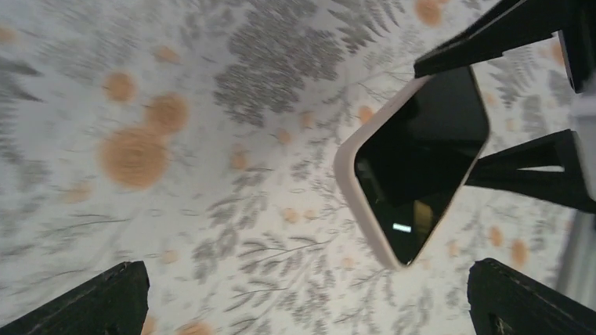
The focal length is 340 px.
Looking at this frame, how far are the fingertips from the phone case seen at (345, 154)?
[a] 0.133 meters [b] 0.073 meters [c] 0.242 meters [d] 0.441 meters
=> b
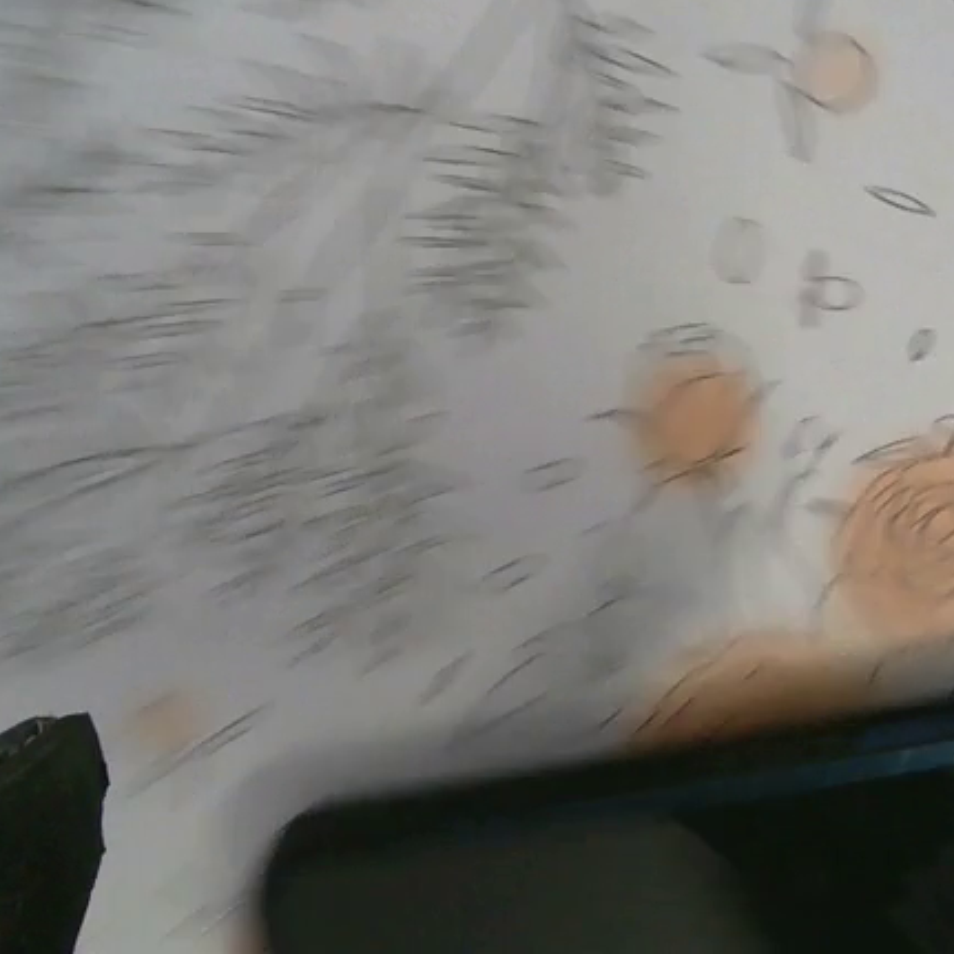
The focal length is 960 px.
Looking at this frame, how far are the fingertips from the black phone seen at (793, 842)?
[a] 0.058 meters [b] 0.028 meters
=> a
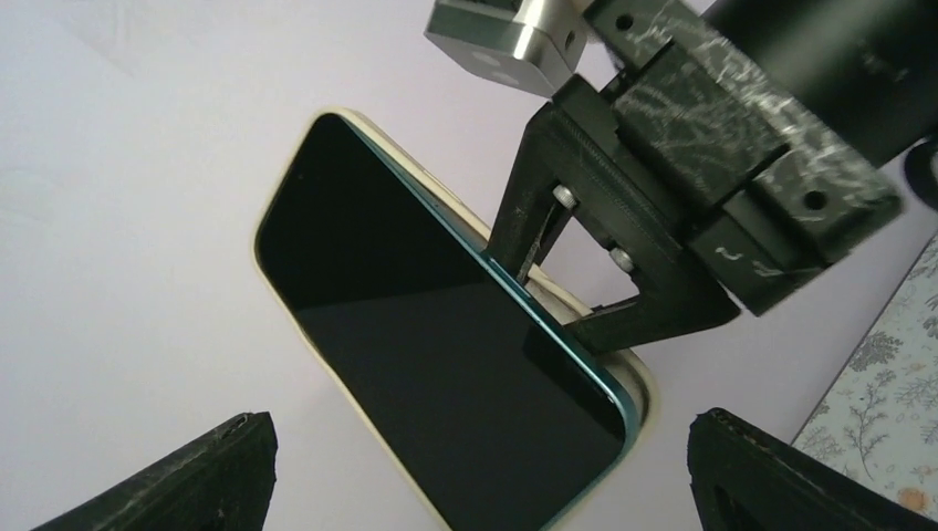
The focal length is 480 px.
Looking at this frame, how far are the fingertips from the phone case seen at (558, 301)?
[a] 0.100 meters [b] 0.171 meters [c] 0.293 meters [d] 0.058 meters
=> d
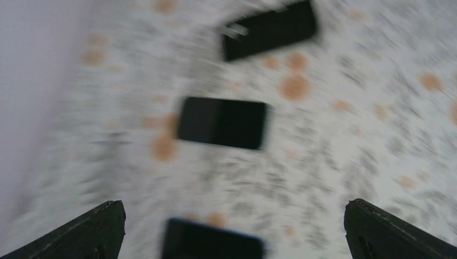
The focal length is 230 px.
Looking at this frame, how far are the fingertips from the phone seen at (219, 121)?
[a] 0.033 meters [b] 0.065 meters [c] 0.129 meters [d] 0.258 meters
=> d
